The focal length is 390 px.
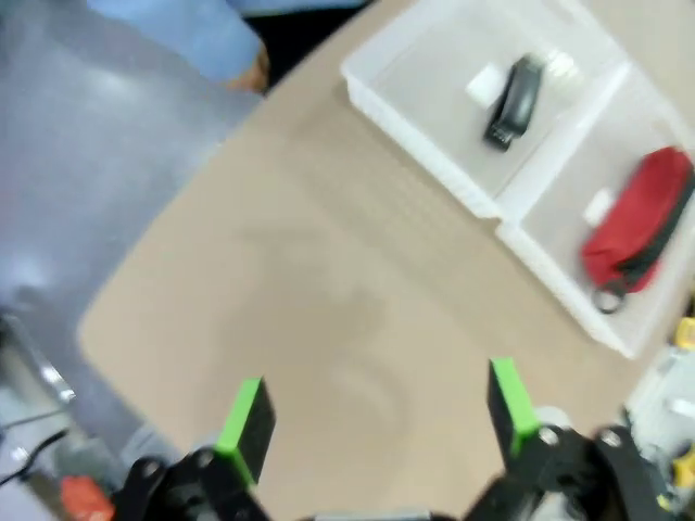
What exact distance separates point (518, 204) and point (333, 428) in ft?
0.980

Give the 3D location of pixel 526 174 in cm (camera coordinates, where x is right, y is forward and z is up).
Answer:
(19.6, 39.8, 10.3)

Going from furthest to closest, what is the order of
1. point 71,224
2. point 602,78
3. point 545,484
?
1. point 71,224
2. point 602,78
3. point 545,484

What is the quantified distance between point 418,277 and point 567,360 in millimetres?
219

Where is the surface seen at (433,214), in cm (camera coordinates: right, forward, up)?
(9.1, 41.0, 5.7)

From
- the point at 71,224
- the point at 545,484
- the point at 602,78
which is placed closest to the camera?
the point at 545,484

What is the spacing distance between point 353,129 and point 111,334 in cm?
35.7

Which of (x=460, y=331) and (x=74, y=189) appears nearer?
(x=460, y=331)

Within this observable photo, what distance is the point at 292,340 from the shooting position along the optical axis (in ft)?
1.323

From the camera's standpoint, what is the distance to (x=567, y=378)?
1.379ft

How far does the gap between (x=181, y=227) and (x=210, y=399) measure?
0.190 metres

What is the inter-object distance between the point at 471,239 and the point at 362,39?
0.263 m

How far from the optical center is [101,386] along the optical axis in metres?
1.261

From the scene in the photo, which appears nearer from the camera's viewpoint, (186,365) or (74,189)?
(186,365)

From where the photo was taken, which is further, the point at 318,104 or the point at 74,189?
the point at 74,189

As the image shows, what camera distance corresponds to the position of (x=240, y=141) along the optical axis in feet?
1.307

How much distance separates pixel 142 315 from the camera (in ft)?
1.294

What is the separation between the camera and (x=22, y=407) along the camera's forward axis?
3.988 feet

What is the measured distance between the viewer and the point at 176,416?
396 mm

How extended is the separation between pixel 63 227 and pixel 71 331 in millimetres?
411

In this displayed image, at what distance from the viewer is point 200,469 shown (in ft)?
0.295

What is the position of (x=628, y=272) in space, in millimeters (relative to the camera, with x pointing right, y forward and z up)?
(292, 340, -6)

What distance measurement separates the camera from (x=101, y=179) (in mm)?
1274
